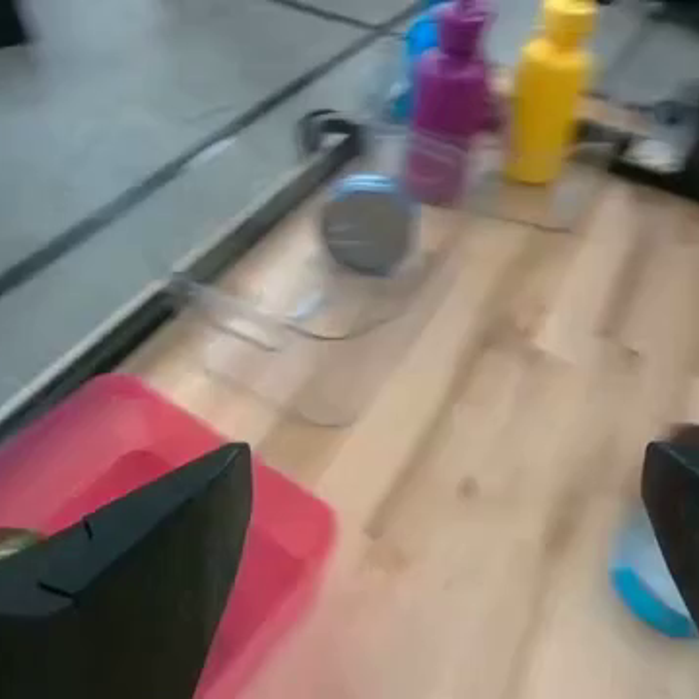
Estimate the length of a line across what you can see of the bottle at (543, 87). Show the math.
Physical span: about 6.8 cm
Endpoints: (513, 79), (579, 97)
Apparent span = sqrt((579 - 513)^2 + (97 - 79)^2) = 68 px
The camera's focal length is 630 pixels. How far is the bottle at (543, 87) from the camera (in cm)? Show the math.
Distance = focal length * physical span / apparent span = 630 * 6.8 / 68 = 63.0 cm
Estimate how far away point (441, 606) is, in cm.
38.2
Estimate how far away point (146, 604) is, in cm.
7.0
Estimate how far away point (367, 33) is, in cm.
306.4
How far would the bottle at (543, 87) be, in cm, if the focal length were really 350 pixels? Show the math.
Distance = focal length * physical span / apparent span = 350 * 6.8 / 68 = 35.0 cm
